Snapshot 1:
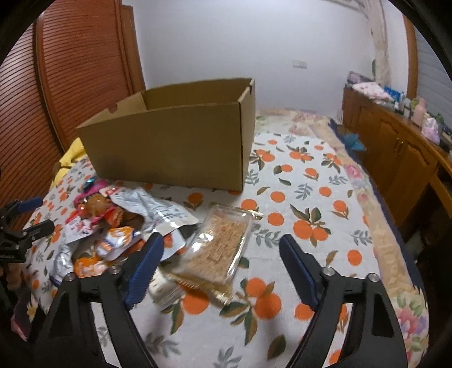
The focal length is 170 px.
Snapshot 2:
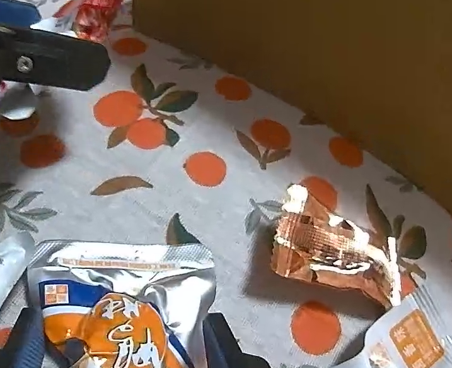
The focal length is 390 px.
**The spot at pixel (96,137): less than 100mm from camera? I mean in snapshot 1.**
no

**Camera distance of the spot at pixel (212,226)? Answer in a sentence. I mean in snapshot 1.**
The depth of the spot at pixel (212,226) is 179mm.

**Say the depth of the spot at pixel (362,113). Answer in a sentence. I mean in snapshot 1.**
Along the camera's viewing axis, the spot at pixel (362,113) is 1171mm out.

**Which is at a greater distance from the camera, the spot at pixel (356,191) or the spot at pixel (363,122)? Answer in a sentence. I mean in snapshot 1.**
Of the spot at pixel (356,191) and the spot at pixel (363,122), the one farther from the camera is the spot at pixel (363,122).

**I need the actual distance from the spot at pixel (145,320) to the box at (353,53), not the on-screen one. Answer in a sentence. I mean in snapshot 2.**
The 3D distance between the spot at pixel (145,320) and the box at (353,53) comes to 146mm.

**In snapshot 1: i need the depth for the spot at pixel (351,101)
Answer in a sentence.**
The depth at the spot at pixel (351,101) is 1352mm.

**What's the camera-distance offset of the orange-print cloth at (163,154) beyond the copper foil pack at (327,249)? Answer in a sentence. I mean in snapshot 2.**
The additional distance from the camera to the orange-print cloth at (163,154), beyond the copper foil pack at (327,249), is 36mm.

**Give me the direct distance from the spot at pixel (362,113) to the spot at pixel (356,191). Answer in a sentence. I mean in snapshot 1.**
The actual distance between the spot at pixel (362,113) and the spot at pixel (356,191) is close to 1270mm.

